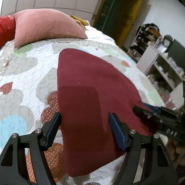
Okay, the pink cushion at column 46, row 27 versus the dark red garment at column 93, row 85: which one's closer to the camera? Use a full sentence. The nearer to the camera, of the pink cushion at column 46, row 27 and the dark red garment at column 93, row 85, is the dark red garment.
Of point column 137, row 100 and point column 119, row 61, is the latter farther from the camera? yes
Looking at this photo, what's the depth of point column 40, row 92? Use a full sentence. The z-distance from the camera to point column 40, row 92 is 17.0 cm.
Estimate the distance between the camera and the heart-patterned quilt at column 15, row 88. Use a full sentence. The distance from the camera to the heart-patterned quilt at column 15, row 88 comes out to 15.0 cm.
